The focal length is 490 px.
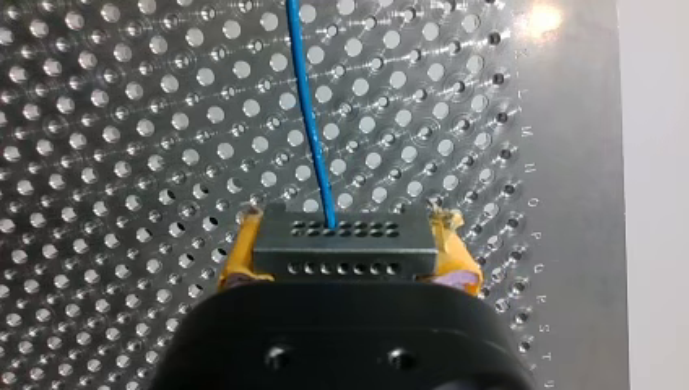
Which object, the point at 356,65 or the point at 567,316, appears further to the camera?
the point at 567,316

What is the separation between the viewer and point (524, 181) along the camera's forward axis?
28.8 cm

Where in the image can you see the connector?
[342,251]

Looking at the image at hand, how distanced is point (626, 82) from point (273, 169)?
0.204m

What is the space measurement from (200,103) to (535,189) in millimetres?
199

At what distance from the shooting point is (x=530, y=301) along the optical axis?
31.8 centimetres

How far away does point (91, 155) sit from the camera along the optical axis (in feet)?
0.911

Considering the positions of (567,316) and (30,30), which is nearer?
(30,30)

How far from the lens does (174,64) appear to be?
26.2 cm

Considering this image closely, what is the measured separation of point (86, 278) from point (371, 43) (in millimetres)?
220

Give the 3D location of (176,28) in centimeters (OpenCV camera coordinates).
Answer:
(-8.9, -9.4, 25.7)

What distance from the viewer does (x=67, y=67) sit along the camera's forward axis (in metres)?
0.264

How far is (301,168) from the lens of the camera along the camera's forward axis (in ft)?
0.914

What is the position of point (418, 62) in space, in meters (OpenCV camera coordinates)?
(0.038, -0.078, 0.260)

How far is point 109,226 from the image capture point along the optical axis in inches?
11.44

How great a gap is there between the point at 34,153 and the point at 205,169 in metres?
0.097

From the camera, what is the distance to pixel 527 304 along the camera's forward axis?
31.9cm
